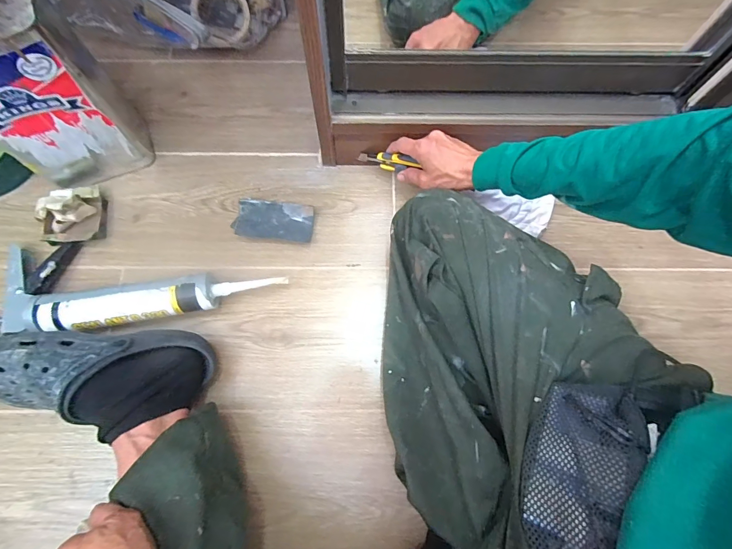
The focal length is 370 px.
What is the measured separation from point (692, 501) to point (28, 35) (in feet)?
2.370

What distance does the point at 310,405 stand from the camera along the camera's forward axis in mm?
497

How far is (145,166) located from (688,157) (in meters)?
0.700

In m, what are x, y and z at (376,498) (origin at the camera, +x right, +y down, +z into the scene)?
(0.013, 0.279, 0.462)

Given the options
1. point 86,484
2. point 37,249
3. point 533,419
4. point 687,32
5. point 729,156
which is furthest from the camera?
point 687,32

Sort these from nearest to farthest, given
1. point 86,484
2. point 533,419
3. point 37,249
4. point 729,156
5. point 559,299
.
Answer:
point 729,156 < point 533,419 < point 559,299 < point 86,484 < point 37,249

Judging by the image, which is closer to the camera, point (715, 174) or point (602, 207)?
point (715, 174)

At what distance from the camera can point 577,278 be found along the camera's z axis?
42.5cm

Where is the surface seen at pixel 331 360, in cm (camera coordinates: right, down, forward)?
(-4.8, 12.0, 51.7)

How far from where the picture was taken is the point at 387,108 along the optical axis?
525 millimetres

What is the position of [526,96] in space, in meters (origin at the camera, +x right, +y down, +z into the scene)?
(0.228, -0.253, 0.529)

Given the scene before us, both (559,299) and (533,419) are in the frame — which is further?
(559,299)

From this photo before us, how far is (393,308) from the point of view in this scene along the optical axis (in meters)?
0.497

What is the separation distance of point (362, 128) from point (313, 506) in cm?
50.3

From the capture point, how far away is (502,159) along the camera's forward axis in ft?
1.470

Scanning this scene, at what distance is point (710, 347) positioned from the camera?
52.7cm

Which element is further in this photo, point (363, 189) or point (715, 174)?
point (363, 189)

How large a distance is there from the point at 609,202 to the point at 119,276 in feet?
2.116

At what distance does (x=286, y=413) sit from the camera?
0.492 meters

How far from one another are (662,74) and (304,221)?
534mm

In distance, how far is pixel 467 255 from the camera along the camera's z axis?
0.423 meters

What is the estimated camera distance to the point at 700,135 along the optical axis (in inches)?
12.10

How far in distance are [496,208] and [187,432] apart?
50.3 cm
